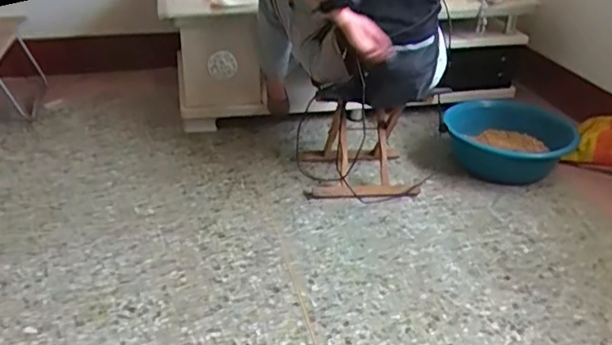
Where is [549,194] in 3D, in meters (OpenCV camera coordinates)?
(0.714, 0.064, 1.672)

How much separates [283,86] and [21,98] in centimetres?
87.4

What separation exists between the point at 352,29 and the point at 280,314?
2.140 feet

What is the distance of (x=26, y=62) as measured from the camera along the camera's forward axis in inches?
70.44

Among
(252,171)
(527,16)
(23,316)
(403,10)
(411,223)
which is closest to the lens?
(23,316)

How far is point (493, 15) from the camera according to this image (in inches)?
78.47

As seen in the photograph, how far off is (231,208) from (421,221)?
521mm

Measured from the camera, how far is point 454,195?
1672 mm

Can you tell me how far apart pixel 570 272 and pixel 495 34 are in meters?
1.006

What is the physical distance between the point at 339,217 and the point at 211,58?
0.689 metres

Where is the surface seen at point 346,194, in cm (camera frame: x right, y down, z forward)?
(11.7, 6.2, 163.2)

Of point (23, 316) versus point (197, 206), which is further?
point (197, 206)

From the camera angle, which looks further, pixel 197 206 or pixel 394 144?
pixel 394 144

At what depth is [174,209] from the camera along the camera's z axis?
5.145 ft

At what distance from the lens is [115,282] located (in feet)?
4.259

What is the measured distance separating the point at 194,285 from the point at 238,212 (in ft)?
0.996

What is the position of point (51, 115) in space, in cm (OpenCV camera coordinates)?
(-78.6, -17.4, 175.5)

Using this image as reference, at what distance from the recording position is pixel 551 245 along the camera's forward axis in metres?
1.459

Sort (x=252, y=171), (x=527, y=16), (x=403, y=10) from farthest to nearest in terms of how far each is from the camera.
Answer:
1. (x=527, y=16)
2. (x=252, y=171)
3. (x=403, y=10)

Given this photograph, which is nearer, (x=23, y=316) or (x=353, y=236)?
(x=23, y=316)

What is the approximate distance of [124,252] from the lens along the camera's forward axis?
54.28 inches

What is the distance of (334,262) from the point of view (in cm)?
137.8

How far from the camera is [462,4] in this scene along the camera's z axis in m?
2.067
